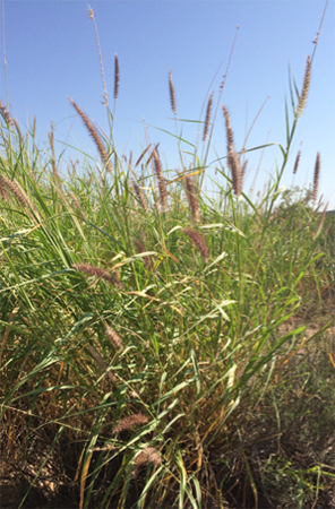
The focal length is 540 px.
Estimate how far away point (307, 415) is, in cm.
71.9
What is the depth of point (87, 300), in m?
0.667
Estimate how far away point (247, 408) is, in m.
0.698
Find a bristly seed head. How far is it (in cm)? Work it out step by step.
Position in the image: (94, 136)
Endpoints: (69, 97), (112, 171)
Size in pixels = √((112 − 69)² + (171 − 97)²) = 86 px
Actual size ≈ 11.3 cm
Depth = focal length × actual size ÷ size in pixels = 540 × 11.3 ÷ 86 = 71.0 cm
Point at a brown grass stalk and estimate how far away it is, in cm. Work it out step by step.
Position in the image: (100, 57)
Endpoints: (88, 6), (106, 104)
Size in pixels = √((106 − 88)² + (104 − 6)²) = 100 px
Actual size ≈ 12.1 cm
Depth = focal length × actual size ÷ size in pixels = 540 × 12.1 ÷ 100 = 65.3 cm
